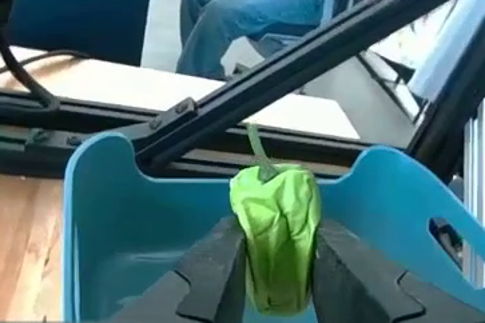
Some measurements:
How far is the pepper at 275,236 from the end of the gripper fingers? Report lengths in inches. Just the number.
0.5
